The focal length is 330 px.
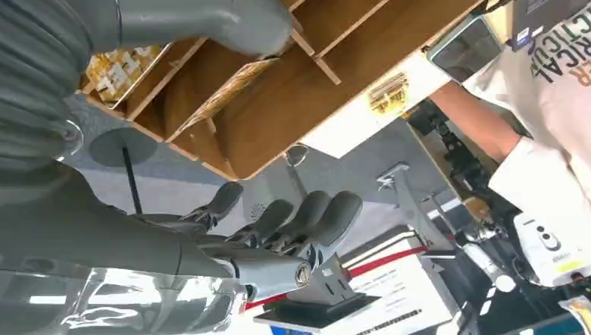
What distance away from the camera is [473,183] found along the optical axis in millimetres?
1907

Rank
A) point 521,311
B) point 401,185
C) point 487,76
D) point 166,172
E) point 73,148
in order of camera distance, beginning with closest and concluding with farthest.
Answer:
point 487,76 < point 73,148 < point 166,172 < point 401,185 < point 521,311

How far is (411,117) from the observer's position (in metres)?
2.54

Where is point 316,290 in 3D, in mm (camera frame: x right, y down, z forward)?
(77, 465, 1232)

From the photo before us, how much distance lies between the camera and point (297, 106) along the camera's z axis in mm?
217

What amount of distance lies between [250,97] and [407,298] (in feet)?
19.66

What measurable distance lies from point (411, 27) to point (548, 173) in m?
0.63

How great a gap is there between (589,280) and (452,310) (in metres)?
4.32

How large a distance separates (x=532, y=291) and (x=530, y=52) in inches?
235.62

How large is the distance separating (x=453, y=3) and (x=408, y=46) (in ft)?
0.10

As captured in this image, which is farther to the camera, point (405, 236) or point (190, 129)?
point (405, 236)

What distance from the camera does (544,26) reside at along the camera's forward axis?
0.51 meters

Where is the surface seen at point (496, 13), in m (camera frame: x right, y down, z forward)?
(0.265, -0.204, 0.436)

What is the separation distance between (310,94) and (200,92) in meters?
0.07

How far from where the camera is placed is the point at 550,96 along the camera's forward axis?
2.121ft

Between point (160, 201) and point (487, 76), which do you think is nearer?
point (487, 76)

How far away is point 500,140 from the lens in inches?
26.54

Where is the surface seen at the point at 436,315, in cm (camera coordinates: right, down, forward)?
(229.0, 242.2, 535.4)

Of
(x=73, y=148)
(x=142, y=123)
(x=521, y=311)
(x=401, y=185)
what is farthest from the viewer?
(x=521, y=311)

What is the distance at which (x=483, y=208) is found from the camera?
6.927 feet

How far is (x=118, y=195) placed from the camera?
176.0cm

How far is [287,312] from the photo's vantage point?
1.20 m

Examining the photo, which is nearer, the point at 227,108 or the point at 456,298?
the point at 227,108
